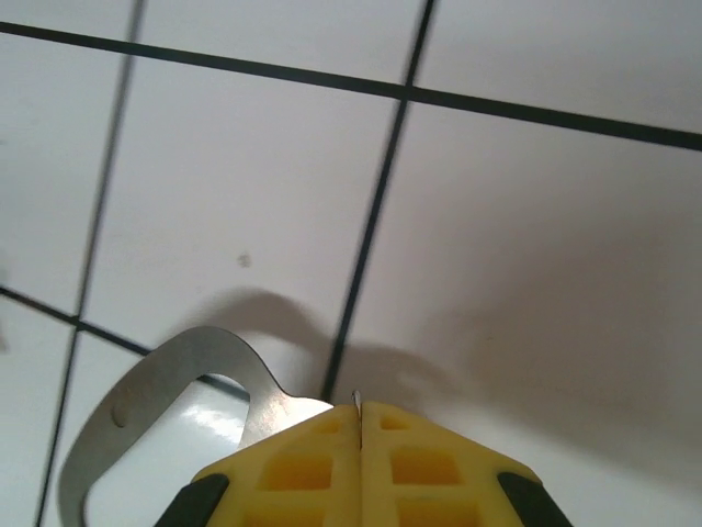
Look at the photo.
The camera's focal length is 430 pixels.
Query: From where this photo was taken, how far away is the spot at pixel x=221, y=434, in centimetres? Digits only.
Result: 14.1
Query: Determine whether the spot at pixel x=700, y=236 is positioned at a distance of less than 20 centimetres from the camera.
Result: yes
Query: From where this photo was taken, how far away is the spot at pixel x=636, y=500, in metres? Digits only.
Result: 0.104
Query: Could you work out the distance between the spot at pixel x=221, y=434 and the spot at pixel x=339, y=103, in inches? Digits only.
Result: 4.3
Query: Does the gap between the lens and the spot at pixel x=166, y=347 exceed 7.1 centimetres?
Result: yes
